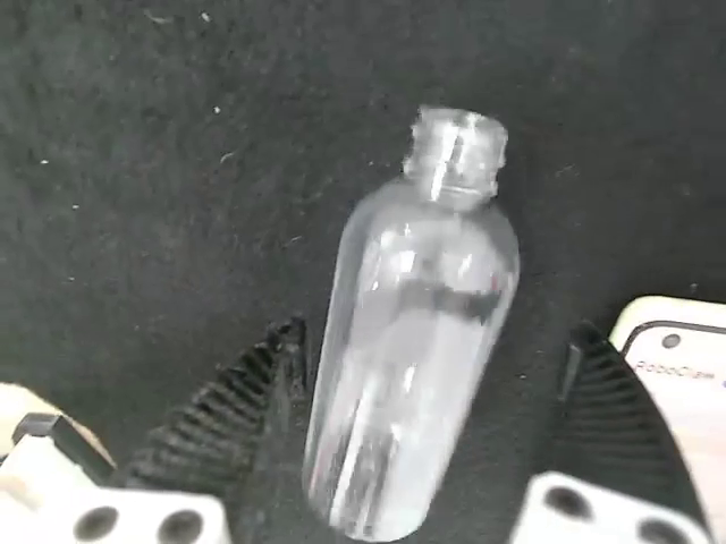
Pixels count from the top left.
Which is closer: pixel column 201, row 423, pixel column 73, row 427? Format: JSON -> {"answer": "pixel column 201, row 423"}
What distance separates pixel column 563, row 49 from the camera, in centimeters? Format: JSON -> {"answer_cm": 11.7}
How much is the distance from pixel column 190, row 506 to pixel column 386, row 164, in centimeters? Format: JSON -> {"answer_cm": 8.9}
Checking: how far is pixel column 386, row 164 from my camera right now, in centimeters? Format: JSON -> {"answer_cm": 13.2}
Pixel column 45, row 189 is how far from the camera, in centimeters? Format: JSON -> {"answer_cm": 14.2}
